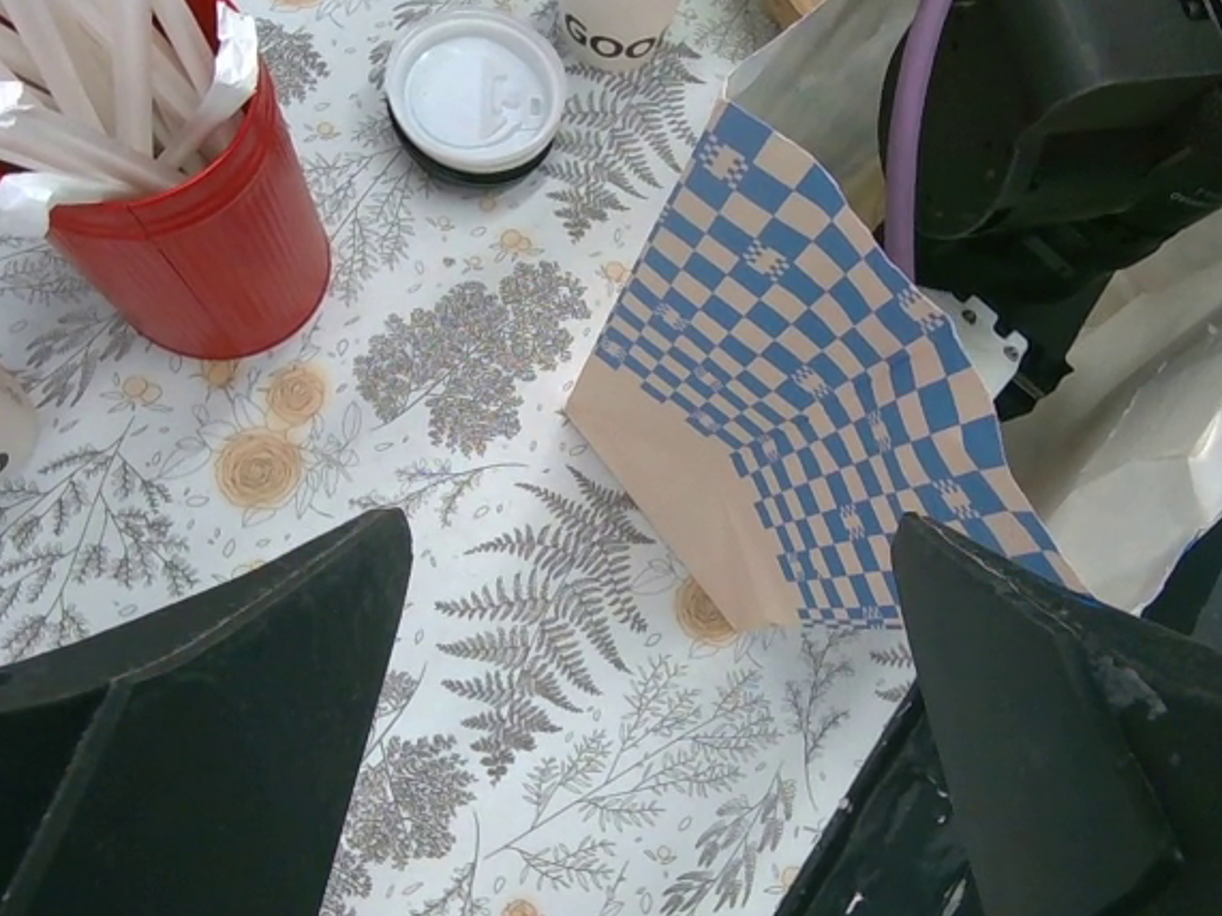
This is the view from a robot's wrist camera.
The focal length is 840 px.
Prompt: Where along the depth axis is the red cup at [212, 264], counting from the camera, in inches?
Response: 13.0 inches.

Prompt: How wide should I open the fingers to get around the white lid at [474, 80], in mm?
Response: 95 millimeters.

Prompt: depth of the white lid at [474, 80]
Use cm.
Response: 45.2 centimeters.

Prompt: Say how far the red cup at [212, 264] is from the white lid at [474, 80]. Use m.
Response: 0.190 meters.

